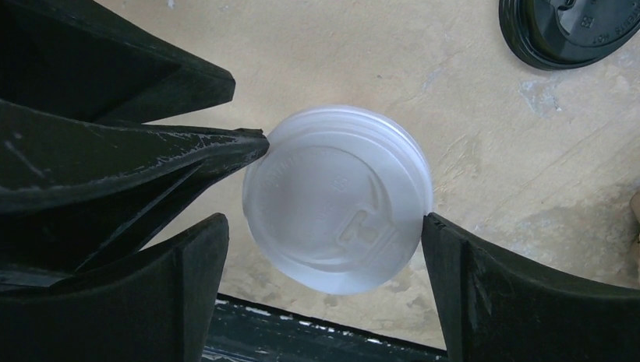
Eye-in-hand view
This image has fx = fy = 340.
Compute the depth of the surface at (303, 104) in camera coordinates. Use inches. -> ~10.0 inches.
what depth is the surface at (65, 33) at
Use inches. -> ~3.5 inches.
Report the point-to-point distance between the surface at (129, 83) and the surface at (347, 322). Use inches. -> ~11.1 inches.
